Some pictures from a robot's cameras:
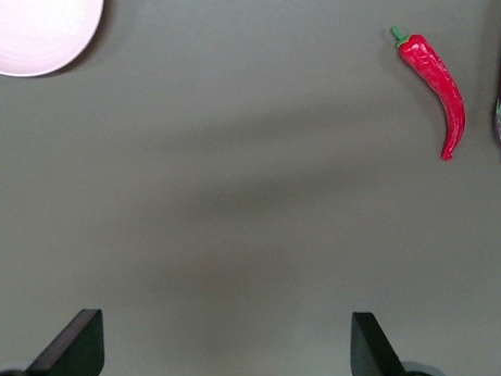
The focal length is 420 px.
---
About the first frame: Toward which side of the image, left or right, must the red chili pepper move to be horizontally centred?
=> left
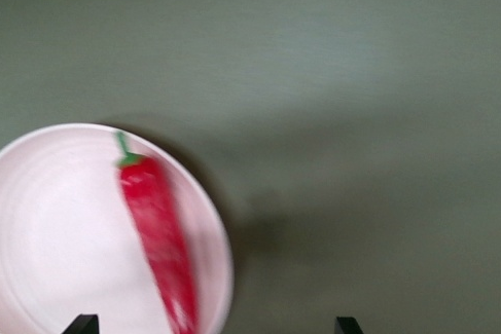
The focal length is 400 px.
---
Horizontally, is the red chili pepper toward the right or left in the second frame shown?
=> left
